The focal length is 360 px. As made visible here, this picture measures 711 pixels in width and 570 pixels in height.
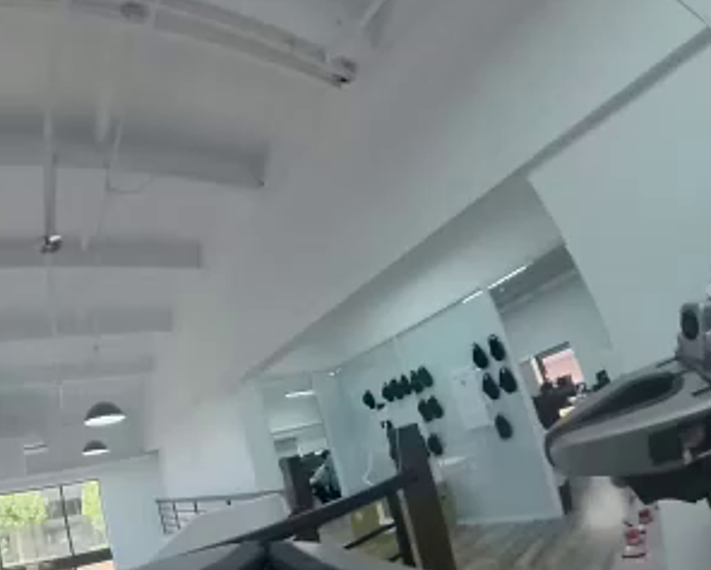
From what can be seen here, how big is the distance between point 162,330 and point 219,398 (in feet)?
4.787

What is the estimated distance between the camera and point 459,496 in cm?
379.5

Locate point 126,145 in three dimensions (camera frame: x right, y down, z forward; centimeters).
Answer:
(-162.7, -112.8, 236.8)

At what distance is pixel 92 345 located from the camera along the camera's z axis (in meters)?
4.298

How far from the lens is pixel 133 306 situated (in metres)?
4.405

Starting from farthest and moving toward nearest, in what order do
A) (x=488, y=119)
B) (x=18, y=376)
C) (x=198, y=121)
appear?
(x=18, y=376) > (x=198, y=121) > (x=488, y=119)

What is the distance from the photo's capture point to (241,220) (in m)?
3.425

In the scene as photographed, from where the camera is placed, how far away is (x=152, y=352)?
17.729 ft

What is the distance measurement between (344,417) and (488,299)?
258.7 cm

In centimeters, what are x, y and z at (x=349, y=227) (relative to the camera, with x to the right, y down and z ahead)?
(-3.4, -37.2, 241.0)

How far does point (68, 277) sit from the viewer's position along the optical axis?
3.257 metres

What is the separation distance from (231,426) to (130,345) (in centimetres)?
243.4

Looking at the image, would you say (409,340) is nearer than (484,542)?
No

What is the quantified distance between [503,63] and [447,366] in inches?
122.50

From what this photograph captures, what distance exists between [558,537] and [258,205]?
3881 mm

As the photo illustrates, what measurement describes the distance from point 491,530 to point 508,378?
5.151 feet

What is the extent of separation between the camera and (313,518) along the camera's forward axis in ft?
4.654

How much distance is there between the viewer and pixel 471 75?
5.892ft

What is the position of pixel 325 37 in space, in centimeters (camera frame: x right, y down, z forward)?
(-11.2, -150.4, 210.4)

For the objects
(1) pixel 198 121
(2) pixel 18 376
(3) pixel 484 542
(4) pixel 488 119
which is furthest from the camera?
(2) pixel 18 376

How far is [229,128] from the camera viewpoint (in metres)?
2.706

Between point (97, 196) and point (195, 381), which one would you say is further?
point (195, 381)
